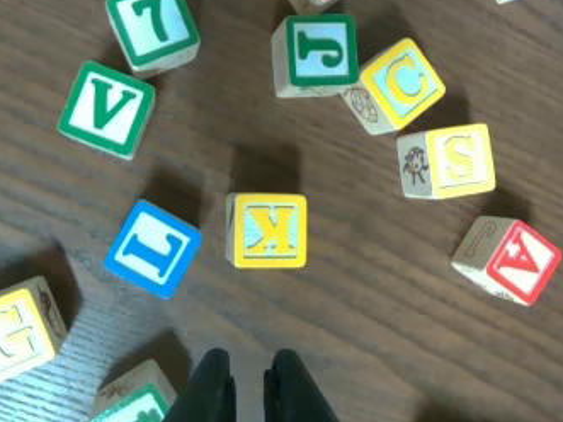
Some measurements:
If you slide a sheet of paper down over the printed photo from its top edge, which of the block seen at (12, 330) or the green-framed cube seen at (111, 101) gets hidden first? the green-framed cube
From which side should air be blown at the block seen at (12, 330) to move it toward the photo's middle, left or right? left
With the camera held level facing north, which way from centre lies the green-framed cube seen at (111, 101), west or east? west
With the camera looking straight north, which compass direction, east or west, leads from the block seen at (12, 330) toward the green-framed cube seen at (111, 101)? east
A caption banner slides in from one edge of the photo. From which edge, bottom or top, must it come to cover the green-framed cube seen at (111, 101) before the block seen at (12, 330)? top
